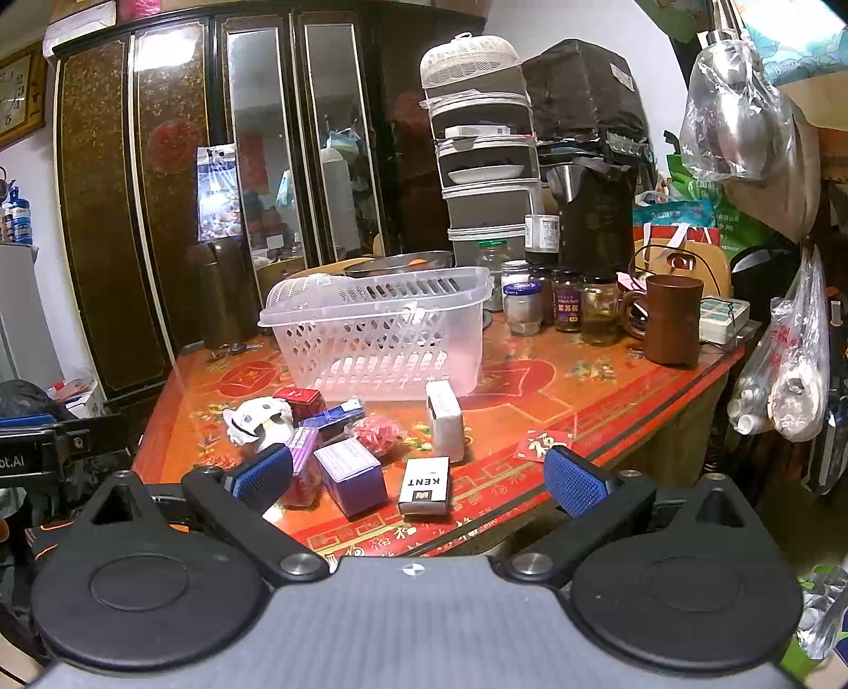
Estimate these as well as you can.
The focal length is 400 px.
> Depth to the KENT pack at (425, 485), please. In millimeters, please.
About 301 millimeters from the camera.
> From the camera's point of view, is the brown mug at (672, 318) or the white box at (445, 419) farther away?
Looks like the brown mug.
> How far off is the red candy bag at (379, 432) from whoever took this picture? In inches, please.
That's 14.2 inches.
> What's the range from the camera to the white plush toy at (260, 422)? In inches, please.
Depth: 14.5 inches.
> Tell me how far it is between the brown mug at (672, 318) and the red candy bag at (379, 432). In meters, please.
~0.393 meters
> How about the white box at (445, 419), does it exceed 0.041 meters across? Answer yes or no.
no
